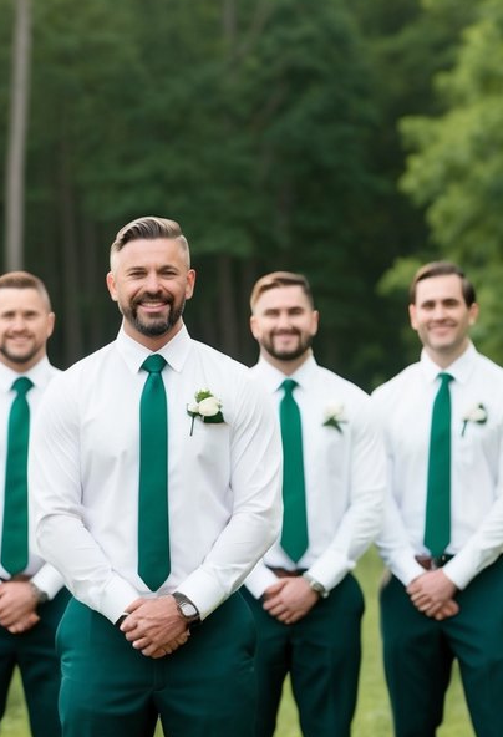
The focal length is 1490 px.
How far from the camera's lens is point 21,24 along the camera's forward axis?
3170 centimetres

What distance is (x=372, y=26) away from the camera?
4090cm

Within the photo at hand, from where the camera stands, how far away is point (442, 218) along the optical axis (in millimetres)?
21764

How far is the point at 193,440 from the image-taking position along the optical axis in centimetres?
468

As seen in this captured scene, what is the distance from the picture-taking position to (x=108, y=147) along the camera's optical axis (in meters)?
37.8

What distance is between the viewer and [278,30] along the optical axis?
3662cm

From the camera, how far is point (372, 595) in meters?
13.3

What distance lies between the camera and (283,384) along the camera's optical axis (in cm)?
642

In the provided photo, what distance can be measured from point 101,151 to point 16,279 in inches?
1274

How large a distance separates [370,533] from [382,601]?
0.38 m

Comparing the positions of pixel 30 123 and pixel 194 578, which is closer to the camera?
pixel 194 578

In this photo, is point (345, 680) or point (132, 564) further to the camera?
point (345, 680)

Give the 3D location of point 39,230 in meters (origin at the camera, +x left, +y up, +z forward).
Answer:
(5.83, 3.78, 40.54)

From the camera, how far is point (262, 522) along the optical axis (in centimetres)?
473

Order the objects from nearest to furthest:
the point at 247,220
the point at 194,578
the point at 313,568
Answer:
1. the point at 194,578
2. the point at 313,568
3. the point at 247,220

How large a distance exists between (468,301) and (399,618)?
1.39 meters

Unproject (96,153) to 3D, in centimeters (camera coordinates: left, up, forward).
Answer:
(397, 551, 3790)

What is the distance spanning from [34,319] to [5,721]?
415 centimetres

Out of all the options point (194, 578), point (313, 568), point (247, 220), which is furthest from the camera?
point (247, 220)

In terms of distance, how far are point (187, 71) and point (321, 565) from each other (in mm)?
32462

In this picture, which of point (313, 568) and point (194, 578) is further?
point (313, 568)

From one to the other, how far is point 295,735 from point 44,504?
170 inches

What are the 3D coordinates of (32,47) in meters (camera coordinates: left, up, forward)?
(5.57, 8.18, 37.56)
